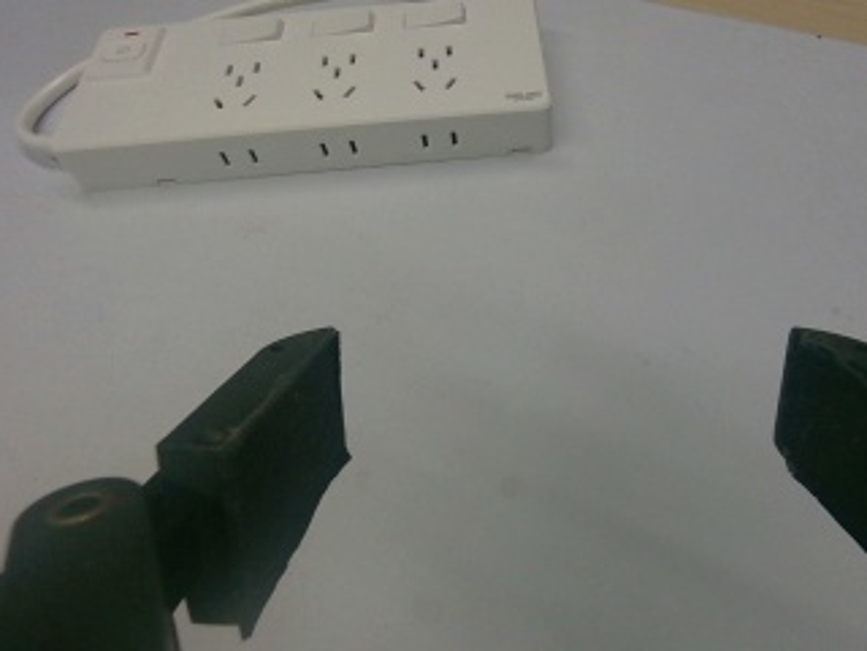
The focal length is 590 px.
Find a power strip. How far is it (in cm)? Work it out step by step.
Location: (331, 88)
Edges: (63, 113), (543, 70)
Apparent span = √((543 − 63)² + (113 − 70)²) = 482 px
Physical span ≈ 21.2 cm
Distance = focal length × physical span ÷ apparent span = 590 × 21.2 ÷ 482 = 26.0 cm
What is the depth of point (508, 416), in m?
0.20
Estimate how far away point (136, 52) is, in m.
0.27
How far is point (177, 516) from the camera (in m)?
0.07
